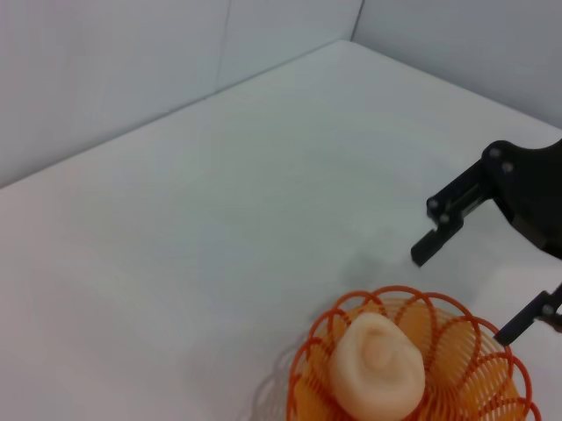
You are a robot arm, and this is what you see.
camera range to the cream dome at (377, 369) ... 29.7cm.
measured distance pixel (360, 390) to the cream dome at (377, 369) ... 1.7cm.
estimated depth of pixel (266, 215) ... 46.6cm.
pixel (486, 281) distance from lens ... 46.4cm.
